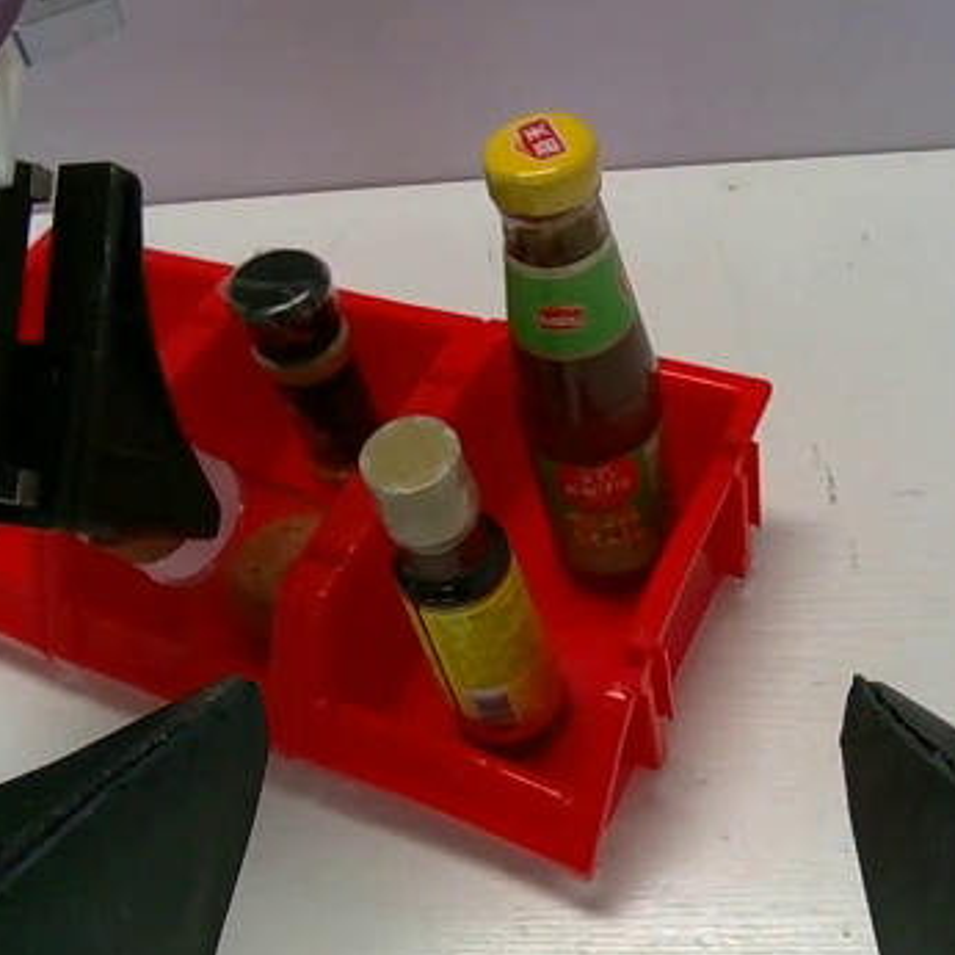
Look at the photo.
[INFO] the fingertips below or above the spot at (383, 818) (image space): Above.
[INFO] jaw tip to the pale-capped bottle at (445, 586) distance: 7.1 inches.
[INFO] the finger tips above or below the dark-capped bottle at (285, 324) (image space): Below.
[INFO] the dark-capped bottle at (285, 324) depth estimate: 16.2 inches.
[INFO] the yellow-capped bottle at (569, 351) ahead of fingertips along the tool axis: 7.5 inches.
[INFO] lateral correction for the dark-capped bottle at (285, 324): Left.
